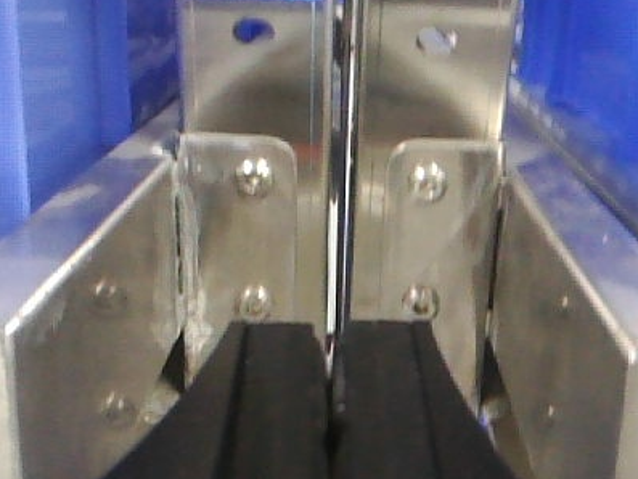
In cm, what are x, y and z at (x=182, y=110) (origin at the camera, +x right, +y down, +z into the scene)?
(-4.7, -4.5, 27.0)

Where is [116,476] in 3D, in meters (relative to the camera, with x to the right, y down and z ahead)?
(-0.020, 0.023, 0.081)

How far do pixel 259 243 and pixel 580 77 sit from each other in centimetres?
23.5

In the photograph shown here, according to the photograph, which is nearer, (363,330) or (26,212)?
(363,330)

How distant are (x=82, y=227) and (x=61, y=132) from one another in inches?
2.28

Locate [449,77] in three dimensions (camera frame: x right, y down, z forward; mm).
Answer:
(44, -54, 261)

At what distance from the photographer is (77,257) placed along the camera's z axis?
204 millimetres

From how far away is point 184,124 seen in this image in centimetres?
27.2

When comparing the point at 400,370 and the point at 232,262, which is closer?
the point at 400,370

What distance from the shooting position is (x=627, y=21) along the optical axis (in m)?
0.335

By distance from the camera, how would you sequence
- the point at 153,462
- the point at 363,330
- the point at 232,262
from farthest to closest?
the point at 232,262, the point at 363,330, the point at 153,462

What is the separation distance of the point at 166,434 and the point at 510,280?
20.3cm

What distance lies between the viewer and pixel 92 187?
244mm

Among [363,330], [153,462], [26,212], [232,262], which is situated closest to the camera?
[153,462]

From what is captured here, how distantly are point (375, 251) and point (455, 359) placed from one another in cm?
5.5

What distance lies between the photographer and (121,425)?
241 mm

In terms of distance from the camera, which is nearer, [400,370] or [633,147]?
[400,370]

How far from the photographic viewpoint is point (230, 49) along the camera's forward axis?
0.258 meters

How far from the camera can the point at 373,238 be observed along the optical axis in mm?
290

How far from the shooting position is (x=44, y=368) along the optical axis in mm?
182

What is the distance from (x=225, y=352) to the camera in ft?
0.343

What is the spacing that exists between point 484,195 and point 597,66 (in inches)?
6.28

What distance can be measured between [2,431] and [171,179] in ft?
0.398
